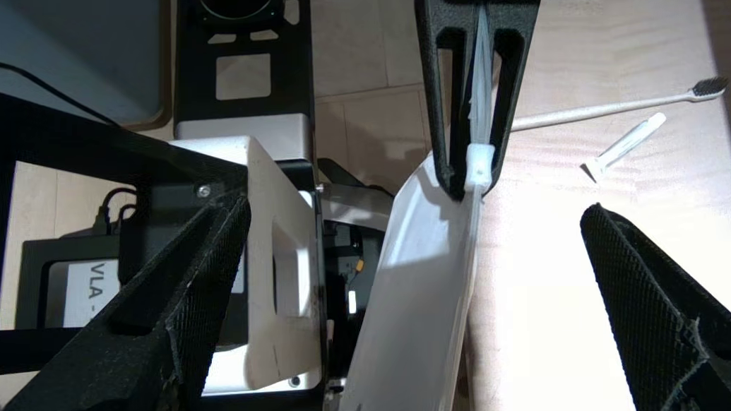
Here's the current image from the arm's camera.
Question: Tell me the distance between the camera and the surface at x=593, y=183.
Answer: 34.9 cm

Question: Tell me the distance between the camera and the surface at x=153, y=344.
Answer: 7.1 cm

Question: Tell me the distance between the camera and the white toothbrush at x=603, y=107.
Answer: 36.2 cm

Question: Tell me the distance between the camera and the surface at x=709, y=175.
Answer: 34.0 cm

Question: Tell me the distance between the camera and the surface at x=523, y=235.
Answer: 34.6 cm

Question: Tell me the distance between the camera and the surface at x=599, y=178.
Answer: 34.8 cm

